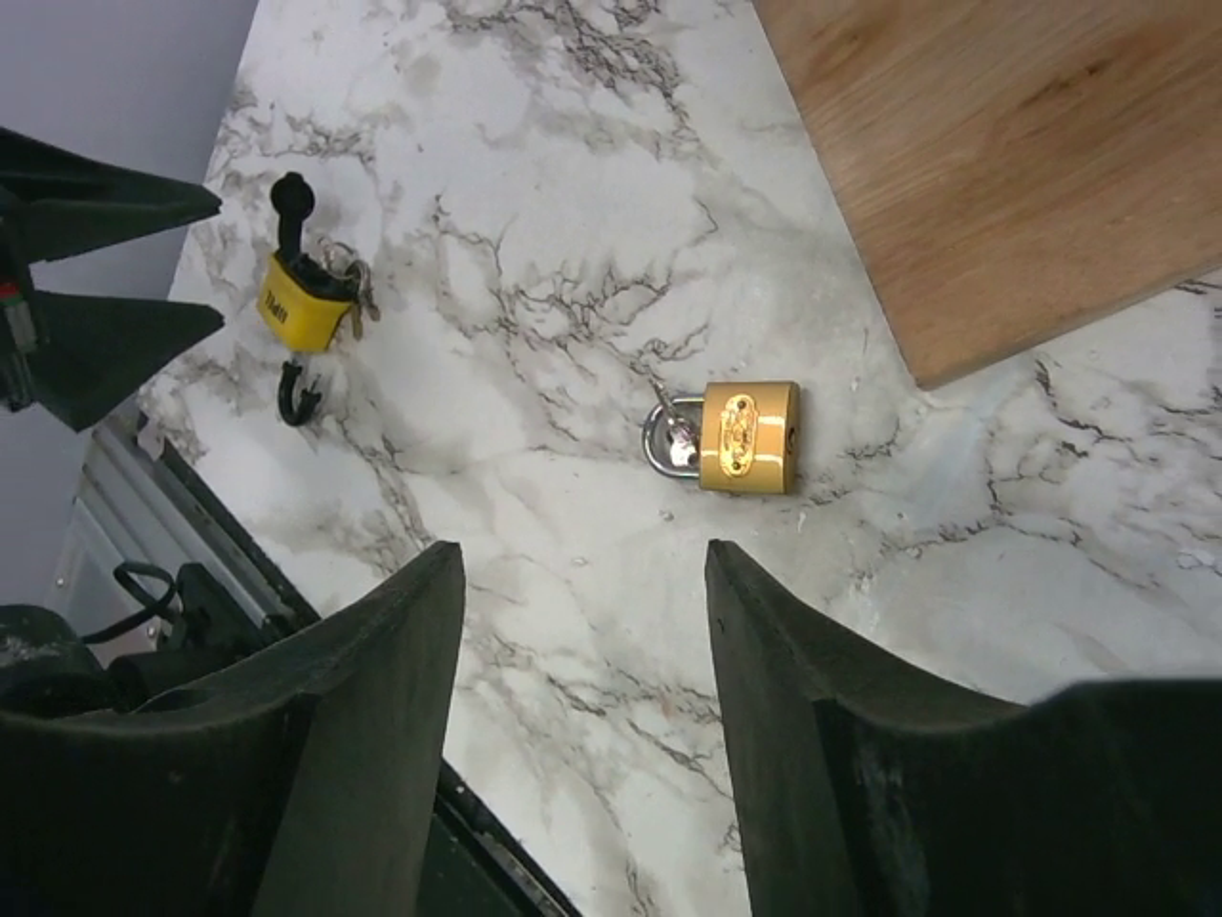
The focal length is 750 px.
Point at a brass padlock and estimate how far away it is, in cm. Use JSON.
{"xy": [739, 449], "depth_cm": 24.2}
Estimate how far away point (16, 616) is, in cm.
34.2
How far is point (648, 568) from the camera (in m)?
0.28
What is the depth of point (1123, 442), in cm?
19.3
